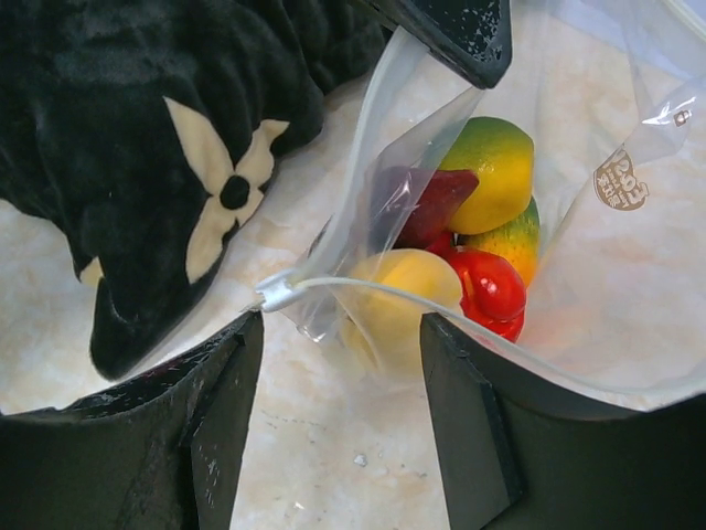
**Question:** Depth order question: does the spot at 265,435 come after the spot at 85,294 going away from the camera? (Y/N)
**Answer:** N.

**Question:** Estimate how far the spot at 305,364 lies from the spot at 589,89 in the physical scene. Report lengths in mm.
**Answer:** 431mm.

**Question:** How much further away from here is the spot at 589,89 than the spot at 581,303 (mm)?
**Answer:** 122mm.

**Question:** Please tell me the depth of the spot at 470,230 as seen from the camera. Report lengths in mm.
**Answer:** 271mm.

**Question:** Depth reading at the spot at 305,364 (mm)?
**Answer:** 333mm.

